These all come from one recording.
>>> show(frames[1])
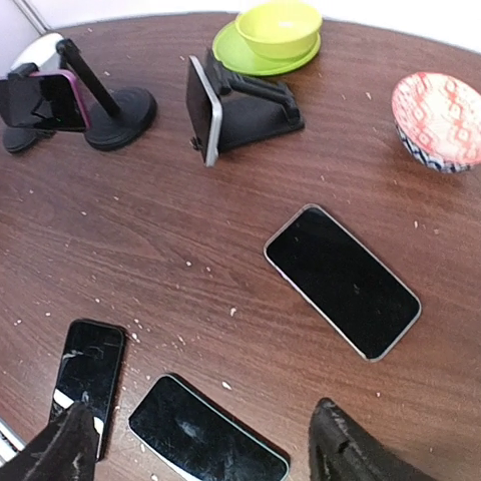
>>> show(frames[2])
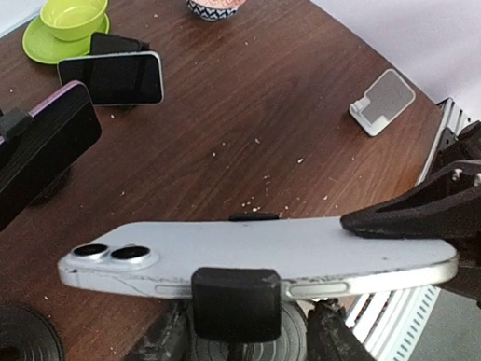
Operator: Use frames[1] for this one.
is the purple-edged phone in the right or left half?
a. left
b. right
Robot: a. left
